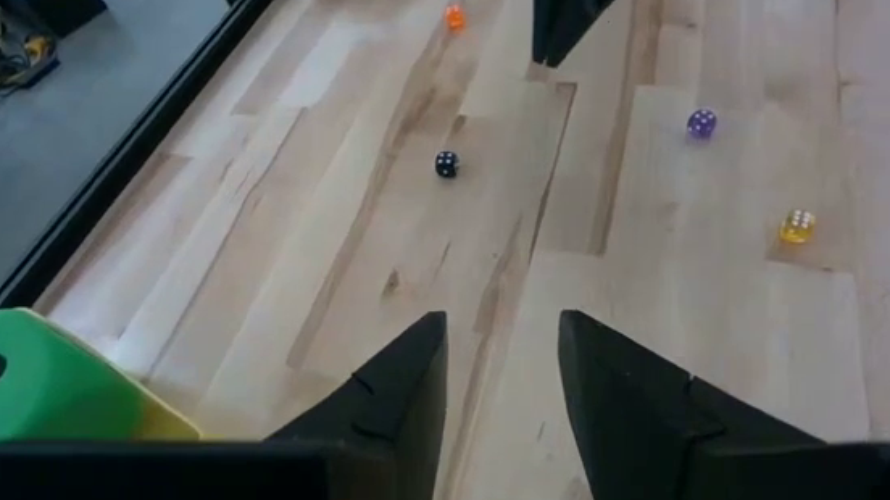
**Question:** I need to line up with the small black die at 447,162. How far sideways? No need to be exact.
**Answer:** 2cm to the left.

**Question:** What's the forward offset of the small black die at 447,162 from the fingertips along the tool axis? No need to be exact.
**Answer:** About 27cm.

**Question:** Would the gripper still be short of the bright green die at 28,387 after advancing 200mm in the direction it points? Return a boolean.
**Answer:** False

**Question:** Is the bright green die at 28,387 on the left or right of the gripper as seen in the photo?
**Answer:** Left.

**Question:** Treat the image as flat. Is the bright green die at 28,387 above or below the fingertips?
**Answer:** Below.

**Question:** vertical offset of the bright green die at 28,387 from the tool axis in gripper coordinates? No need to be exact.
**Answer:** 9cm down.

